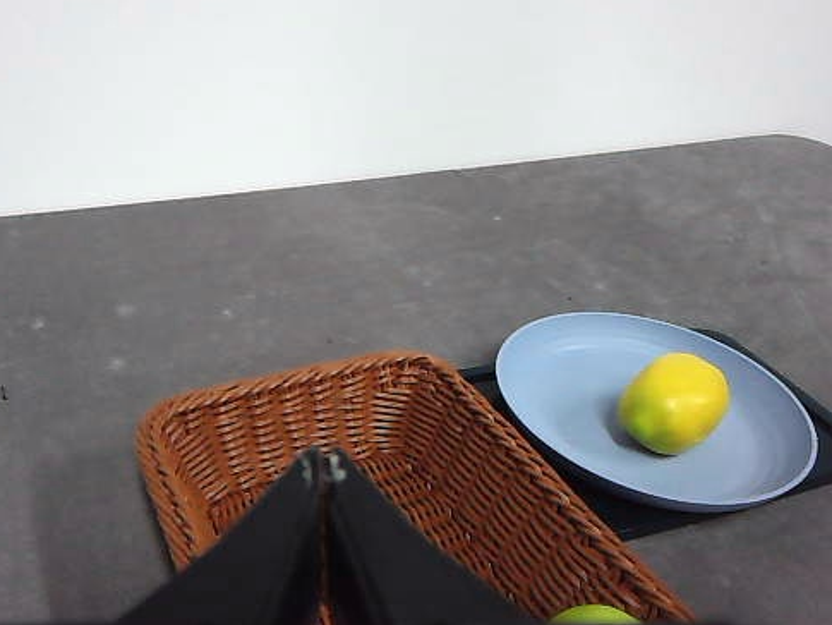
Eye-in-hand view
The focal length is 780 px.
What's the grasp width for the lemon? 3 inches
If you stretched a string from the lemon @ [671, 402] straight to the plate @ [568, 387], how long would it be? 4 inches
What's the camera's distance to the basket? 19 inches
